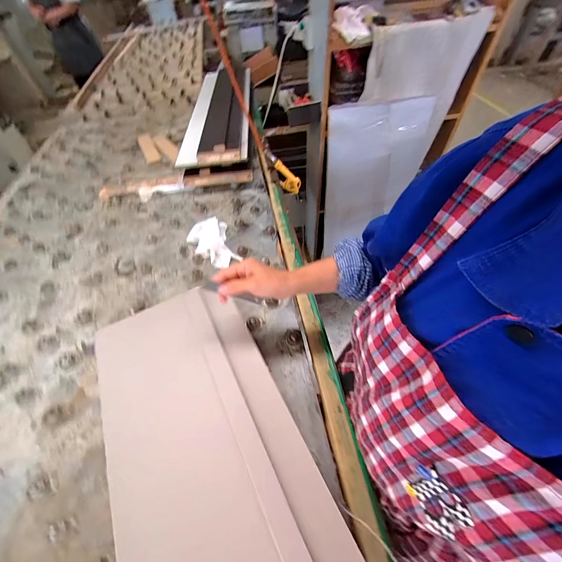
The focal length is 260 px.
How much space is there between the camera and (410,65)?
90.1cm

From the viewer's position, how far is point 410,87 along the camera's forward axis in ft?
3.097

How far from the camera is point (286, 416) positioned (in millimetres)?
424

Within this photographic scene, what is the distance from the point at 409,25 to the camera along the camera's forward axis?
0.830 m

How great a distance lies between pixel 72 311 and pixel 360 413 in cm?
63.3

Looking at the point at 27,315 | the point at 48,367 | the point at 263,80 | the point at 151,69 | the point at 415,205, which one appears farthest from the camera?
the point at 263,80

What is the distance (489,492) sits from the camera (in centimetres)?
17.3

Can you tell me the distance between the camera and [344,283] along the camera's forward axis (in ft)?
1.393

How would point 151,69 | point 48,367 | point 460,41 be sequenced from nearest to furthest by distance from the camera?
1. point 48,367
2. point 460,41
3. point 151,69

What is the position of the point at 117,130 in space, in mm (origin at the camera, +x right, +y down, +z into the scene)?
(-763, -702, 1221)

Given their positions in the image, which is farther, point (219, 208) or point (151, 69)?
point (151, 69)

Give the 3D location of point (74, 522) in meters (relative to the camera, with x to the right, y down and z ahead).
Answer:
(-0.290, 0.339, 0.368)

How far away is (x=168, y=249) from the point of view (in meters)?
0.691

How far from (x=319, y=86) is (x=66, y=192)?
3.433ft

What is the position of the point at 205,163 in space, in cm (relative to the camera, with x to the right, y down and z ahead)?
(-22.1, -34.4, 76.6)

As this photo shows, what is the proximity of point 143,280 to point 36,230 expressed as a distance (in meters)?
0.421

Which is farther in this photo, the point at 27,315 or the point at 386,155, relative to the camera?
the point at 386,155

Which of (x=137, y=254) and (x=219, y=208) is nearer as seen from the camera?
(x=137, y=254)

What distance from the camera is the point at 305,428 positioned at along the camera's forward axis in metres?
0.418

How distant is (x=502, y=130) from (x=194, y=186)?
76.8 cm

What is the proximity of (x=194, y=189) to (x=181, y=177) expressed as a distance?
0.052 meters

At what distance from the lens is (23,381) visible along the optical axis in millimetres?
490

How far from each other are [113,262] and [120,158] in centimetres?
60.3
